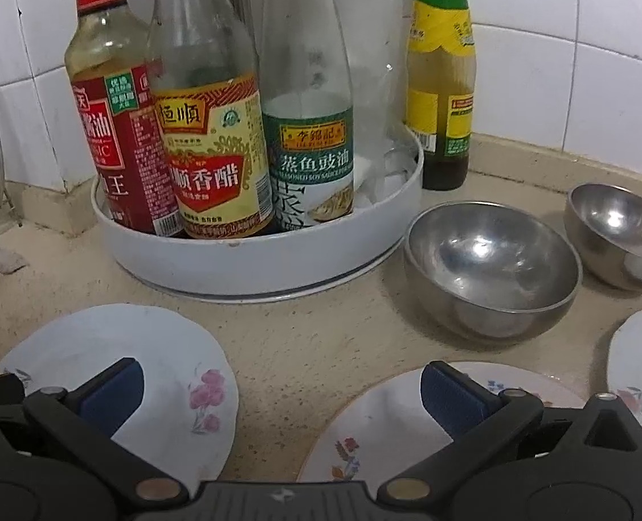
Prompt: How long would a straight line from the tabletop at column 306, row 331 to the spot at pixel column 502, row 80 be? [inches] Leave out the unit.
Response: 13.3

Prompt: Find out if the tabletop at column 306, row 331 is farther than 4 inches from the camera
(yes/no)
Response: yes

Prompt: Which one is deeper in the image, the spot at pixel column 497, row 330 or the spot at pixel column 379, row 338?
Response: spot at pixel column 379, row 338

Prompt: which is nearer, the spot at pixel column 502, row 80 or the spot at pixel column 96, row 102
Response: spot at pixel column 96, row 102

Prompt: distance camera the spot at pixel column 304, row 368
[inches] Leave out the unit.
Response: 9.9

